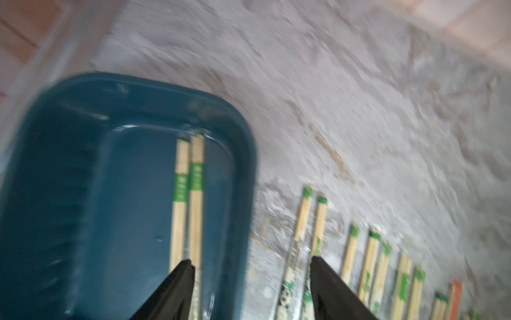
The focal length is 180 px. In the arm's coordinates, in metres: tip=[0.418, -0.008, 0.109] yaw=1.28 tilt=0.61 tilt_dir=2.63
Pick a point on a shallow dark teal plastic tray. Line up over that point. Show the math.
Shallow dark teal plastic tray: at (87, 189)
Where the gripper would land: (243, 243)
Gap right in the image ~ -0.145 m
Gap up in the image ~ 0.038 m
Image right, in the arm's axes = (cos(yaw), sin(yaw)) = (cos(1.28), sin(1.28)) = (0.287, 0.958)
Image up, in the arm's axes = (-sin(yaw), cos(yaw)) = (-0.958, 0.287)
Move = gap right * image right + gap up * image up = -0.145 * (0.287, 0.958) + 0.038 * (-0.958, 0.287) = (-0.078, -0.128) m
Target = tip + move = (0.418, -0.008) + (-0.078, -0.128) = (0.340, -0.136) m
Distance to move = sqrt((-0.078)**2 + (-0.128)**2) = 0.150 m
Lined up already (within 0.02 m)? 0.150 >= 0.02, so no
